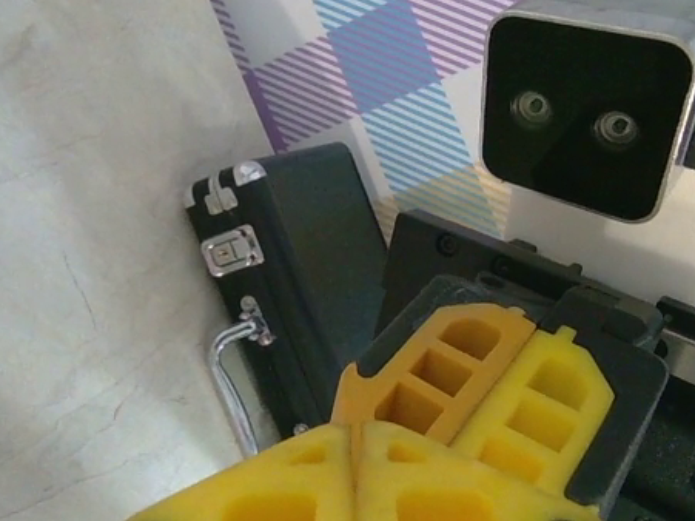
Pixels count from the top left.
est. distance the surface at (415,142) to the surface at (173,272) ... 30.7 centimetres.
est. distance the surface at (221,455) to the surface at (384,168) ... 34.4 centimetres.
est. distance the surface at (318,416) to the surface at (339,295) ... 8.7 centimetres.
farther from lens, the surface at (173,272) or the surface at (384,168) ... The surface at (384,168).
range to the surface at (415,142) ... 60.5 centimetres.
the surface at (318,416) camera range ... 41.8 centimetres.
the surface at (339,295) depth ... 44.8 centimetres.
